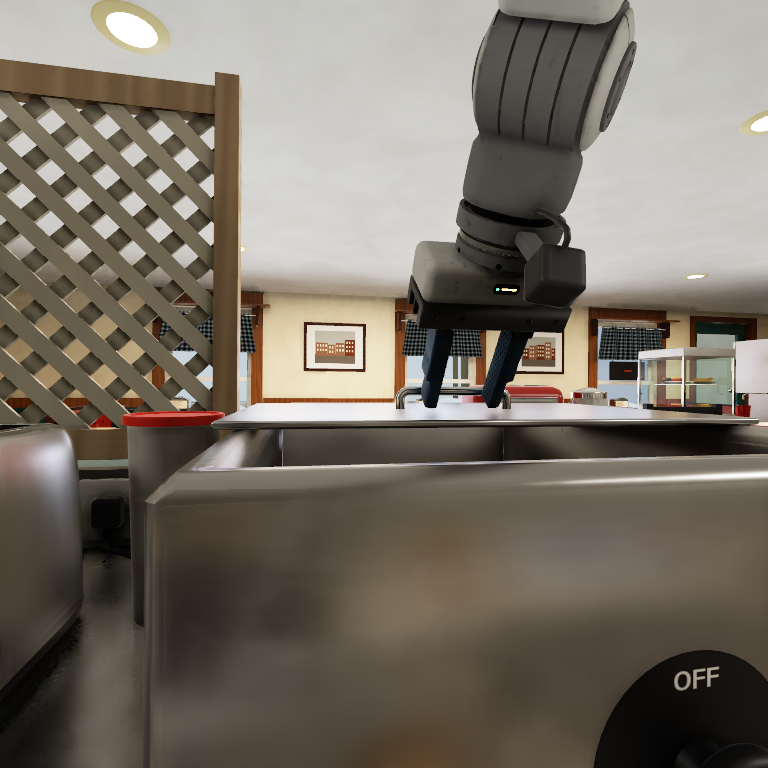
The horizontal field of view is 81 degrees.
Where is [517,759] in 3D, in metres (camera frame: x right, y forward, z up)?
(0.043, 0.145, -0.121)

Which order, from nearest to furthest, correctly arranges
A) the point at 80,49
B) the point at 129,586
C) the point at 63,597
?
the point at 63,597 < the point at 129,586 < the point at 80,49

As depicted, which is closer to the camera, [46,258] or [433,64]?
[46,258]

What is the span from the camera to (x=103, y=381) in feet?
15.19

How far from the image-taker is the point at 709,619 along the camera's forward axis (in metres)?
0.16

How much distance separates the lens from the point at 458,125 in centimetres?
173.7

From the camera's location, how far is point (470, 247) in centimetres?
29.0

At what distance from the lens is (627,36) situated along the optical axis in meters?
0.22

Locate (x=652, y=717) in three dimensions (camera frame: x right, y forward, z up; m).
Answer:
(0.092, 0.153, -0.114)

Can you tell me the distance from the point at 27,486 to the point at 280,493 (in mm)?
335

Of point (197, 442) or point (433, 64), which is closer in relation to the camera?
point (197, 442)

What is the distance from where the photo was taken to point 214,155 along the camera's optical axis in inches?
29.67

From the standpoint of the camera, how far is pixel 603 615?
15.0 cm

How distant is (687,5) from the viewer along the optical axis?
1181 mm

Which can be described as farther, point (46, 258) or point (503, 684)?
point (46, 258)

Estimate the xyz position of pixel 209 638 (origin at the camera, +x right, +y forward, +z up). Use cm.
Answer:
(-4.9, 12.7, -7.2)

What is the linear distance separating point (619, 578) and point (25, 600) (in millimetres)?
414

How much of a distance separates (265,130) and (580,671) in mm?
2042

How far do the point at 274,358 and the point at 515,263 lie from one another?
4847 millimetres

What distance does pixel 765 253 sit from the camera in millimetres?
3376

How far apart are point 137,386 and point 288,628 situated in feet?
2.37

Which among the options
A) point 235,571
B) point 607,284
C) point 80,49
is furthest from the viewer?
point 607,284

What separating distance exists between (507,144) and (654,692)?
0.26 metres
